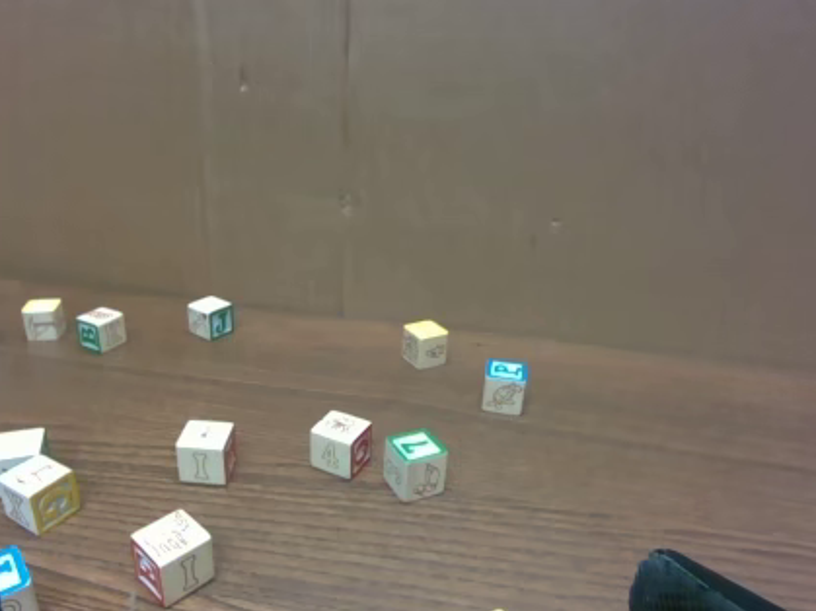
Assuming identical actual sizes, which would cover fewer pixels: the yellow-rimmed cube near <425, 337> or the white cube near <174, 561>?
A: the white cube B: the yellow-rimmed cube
B
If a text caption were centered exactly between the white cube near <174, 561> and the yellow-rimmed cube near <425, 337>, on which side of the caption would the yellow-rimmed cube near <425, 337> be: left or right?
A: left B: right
B
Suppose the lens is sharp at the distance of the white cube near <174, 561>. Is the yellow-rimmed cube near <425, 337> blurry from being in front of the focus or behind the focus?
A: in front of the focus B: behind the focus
B
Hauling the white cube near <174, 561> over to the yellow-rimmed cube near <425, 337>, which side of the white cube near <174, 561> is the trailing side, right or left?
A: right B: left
B
